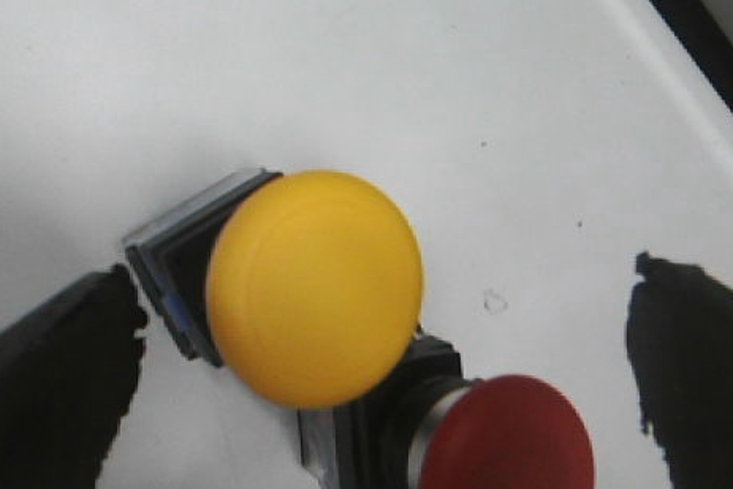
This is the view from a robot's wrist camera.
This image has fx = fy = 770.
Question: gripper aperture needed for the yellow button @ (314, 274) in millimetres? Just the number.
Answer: 37

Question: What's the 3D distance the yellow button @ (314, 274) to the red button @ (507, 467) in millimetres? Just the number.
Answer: 54

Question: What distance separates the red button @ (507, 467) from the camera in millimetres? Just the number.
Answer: 144

